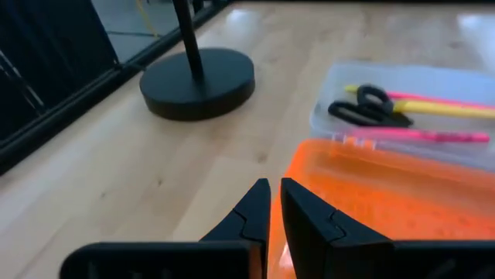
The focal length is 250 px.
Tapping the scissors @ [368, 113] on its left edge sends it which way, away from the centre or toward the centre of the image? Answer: away from the centre
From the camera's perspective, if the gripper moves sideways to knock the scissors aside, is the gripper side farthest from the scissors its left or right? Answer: left
